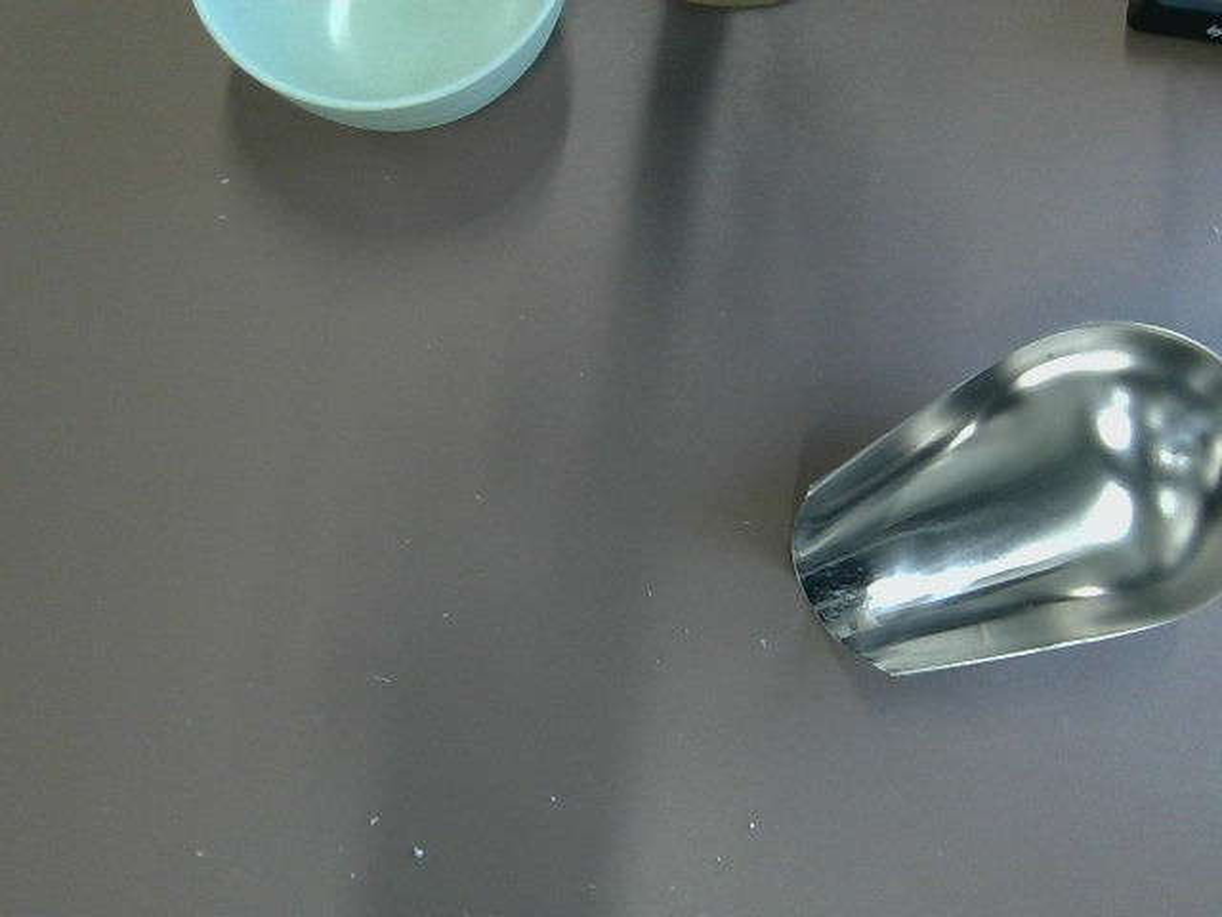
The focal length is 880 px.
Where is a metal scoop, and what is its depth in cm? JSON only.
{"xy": [1037, 511], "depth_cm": 28.5}
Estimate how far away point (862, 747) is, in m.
0.309
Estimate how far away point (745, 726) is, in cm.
31.2
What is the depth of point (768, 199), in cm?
33.0
